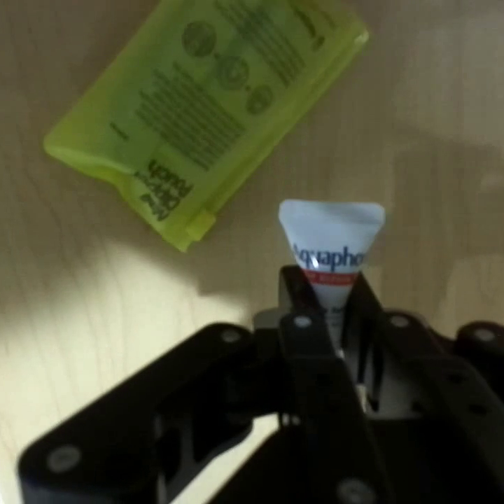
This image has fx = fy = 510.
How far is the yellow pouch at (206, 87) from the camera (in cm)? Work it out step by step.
Physical size ≈ 5.8 cm
Opposite edges: (138, 29), (275, 146)
Size in the image = √((275 - 138)² + (146 - 29)²) = 180 px
Distance from the camera = focal length · physical size / size in the image = 510 · 5.8 / 180 = 16.4 cm
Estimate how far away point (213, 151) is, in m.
0.169
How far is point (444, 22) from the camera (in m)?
0.183
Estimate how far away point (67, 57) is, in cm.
16.3
